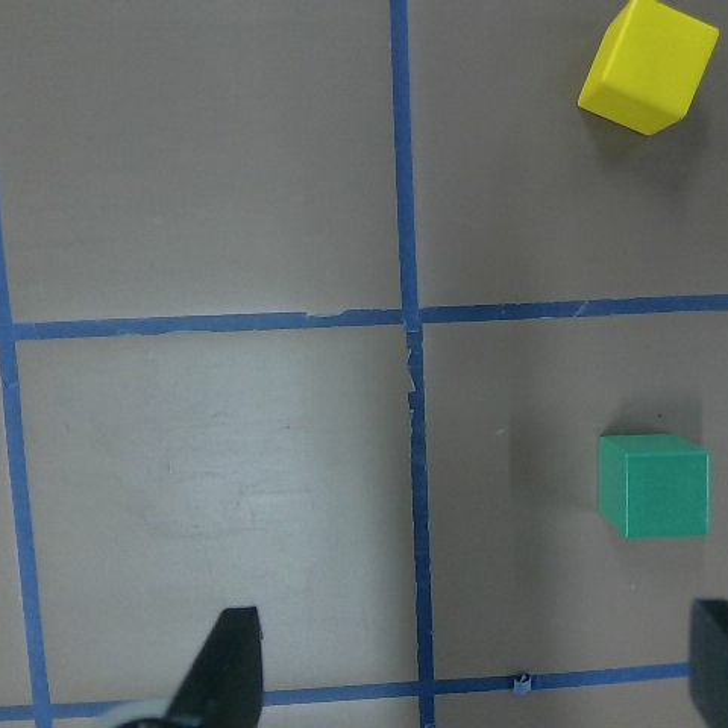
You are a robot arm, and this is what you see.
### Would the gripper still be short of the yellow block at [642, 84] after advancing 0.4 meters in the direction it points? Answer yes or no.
no

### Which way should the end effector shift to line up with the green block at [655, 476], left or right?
right

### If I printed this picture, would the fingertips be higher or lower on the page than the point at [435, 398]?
lower

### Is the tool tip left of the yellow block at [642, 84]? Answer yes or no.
yes

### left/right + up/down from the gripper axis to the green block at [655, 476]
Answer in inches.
right: 4.7 inches and down: 1.1 inches

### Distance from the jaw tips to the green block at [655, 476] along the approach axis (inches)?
8.9 inches

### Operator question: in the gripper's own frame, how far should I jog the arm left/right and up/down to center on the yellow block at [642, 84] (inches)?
right: 4.1 inches and up: 7.1 inches

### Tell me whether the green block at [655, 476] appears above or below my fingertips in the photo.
above

